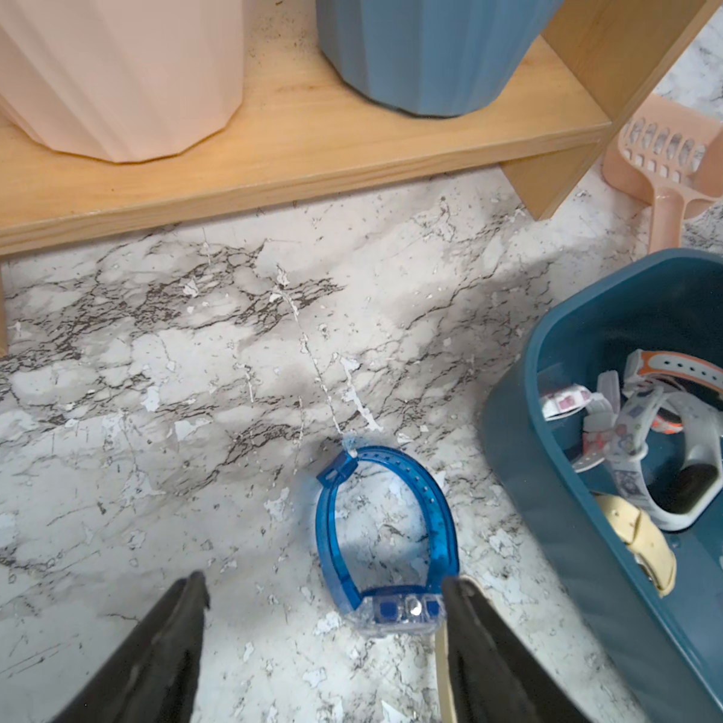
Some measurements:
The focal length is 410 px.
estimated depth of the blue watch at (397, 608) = 16 centimetres
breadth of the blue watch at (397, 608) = 7 centimetres
